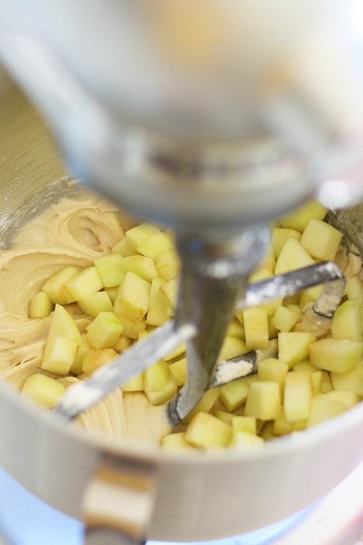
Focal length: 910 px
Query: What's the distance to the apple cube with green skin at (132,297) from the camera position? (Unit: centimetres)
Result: approx. 37.9 cm
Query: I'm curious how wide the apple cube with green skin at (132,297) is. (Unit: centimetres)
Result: approx. 1.4 cm
